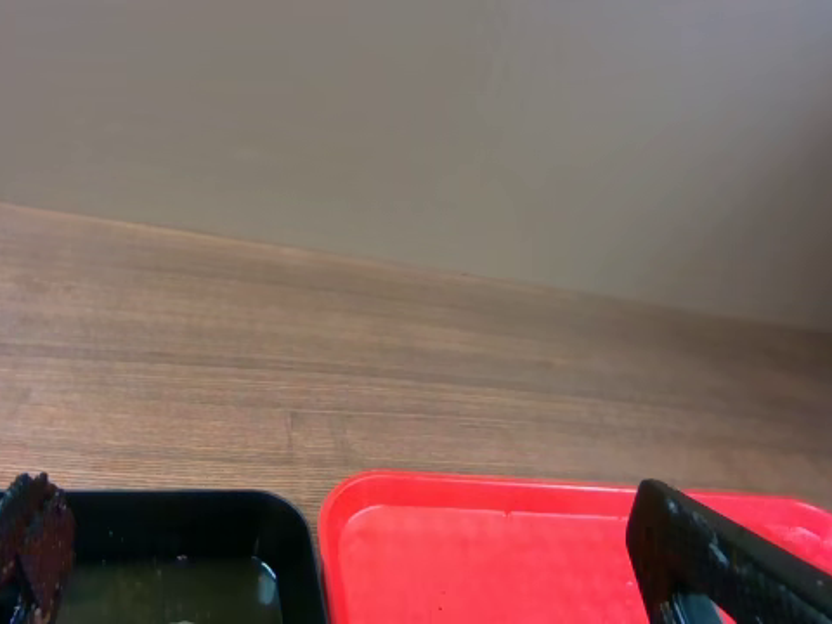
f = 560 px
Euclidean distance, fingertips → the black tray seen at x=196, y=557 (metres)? approx. 0.206 metres
